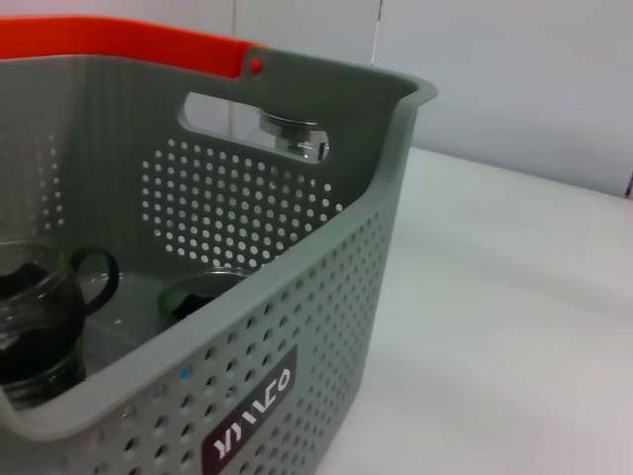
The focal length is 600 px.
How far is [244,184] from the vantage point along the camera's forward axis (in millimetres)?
406

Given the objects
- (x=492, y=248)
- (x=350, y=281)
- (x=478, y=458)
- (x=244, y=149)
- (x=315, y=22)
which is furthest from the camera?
(x=315, y=22)

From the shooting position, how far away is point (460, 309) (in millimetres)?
493

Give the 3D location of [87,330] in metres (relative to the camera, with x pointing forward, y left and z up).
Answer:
(0.408, 0.149, -0.059)

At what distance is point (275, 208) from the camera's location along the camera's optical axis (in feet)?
1.316

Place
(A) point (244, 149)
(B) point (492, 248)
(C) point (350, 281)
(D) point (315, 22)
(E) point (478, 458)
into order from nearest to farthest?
(C) point (350, 281)
(E) point (478, 458)
(A) point (244, 149)
(B) point (492, 248)
(D) point (315, 22)

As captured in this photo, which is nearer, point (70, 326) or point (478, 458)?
point (70, 326)

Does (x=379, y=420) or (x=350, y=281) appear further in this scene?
(x=379, y=420)

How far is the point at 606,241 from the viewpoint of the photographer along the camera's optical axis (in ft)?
2.150

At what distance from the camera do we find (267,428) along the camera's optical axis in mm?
226

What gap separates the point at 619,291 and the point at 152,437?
1.662ft

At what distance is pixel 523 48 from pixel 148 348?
80.1 cm

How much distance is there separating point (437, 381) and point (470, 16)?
1.982 ft

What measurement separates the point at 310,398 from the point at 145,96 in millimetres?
251

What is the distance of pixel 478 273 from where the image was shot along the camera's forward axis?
1.818 feet

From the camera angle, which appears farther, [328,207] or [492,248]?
[492,248]

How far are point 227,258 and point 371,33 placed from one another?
0.577 m

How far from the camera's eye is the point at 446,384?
1.320 feet

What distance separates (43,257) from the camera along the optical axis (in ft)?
1.051

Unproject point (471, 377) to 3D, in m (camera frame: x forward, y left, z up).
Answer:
(0.412, -0.110, -0.093)

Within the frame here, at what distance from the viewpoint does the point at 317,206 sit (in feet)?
1.259

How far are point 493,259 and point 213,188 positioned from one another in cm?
30.2

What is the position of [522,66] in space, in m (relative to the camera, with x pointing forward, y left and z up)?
(0.827, -0.290, 0.238)
